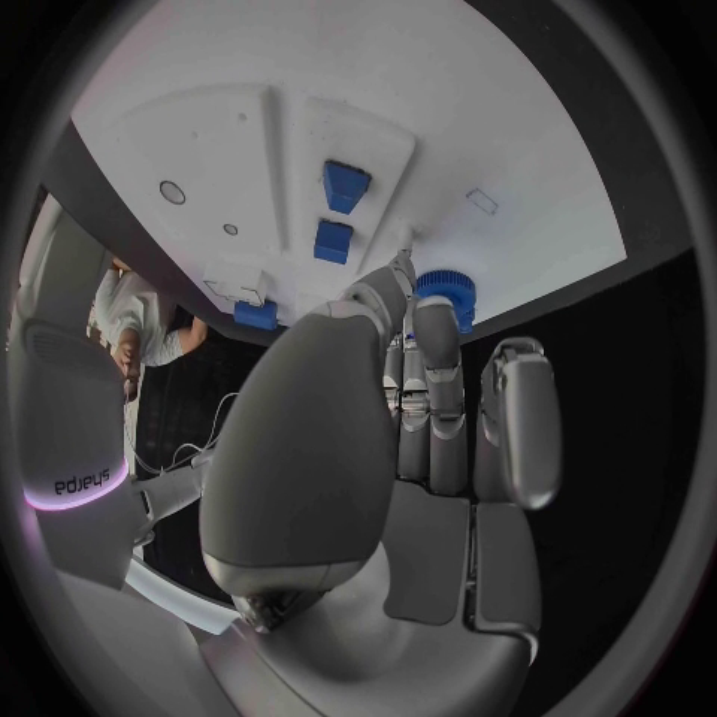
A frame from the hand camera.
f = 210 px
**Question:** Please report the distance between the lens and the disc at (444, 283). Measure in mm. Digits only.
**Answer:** 147

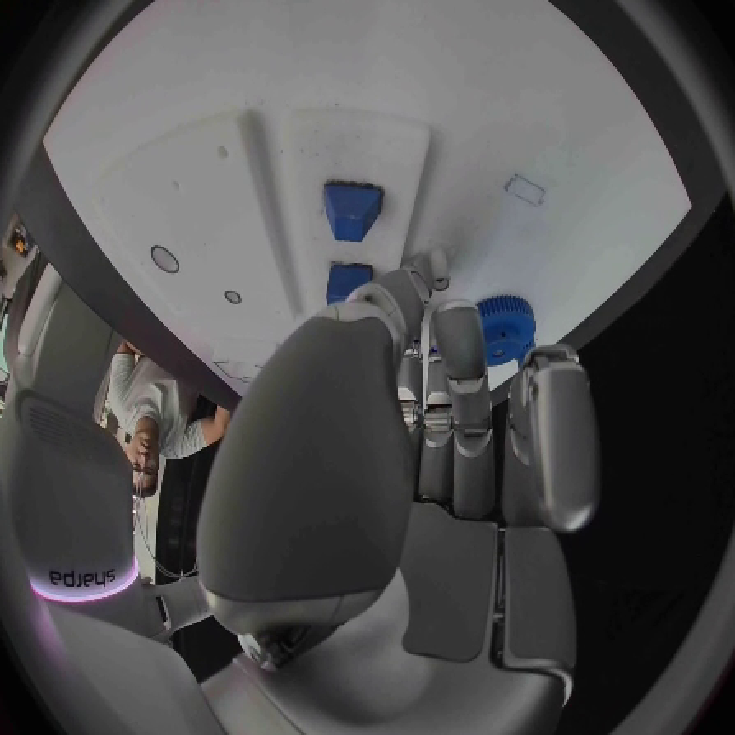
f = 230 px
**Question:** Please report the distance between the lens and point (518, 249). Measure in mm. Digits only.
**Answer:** 95

